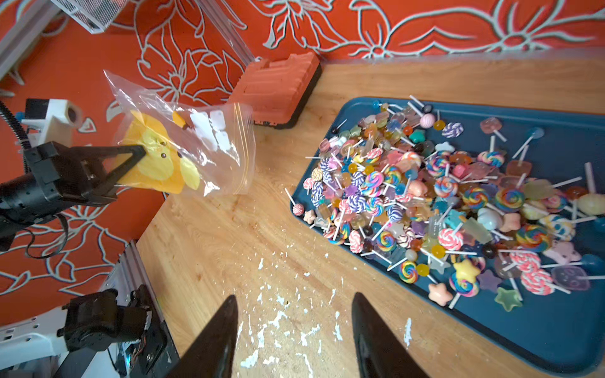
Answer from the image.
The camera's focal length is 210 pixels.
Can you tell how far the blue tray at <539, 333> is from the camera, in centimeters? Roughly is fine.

21 cm

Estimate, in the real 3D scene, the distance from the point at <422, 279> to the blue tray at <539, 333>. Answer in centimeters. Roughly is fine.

10 cm

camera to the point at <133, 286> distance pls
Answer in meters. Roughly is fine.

0.60 m

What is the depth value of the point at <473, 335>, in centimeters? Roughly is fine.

23 cm

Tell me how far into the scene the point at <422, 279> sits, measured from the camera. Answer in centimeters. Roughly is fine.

27 cm

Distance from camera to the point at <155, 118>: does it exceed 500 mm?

no

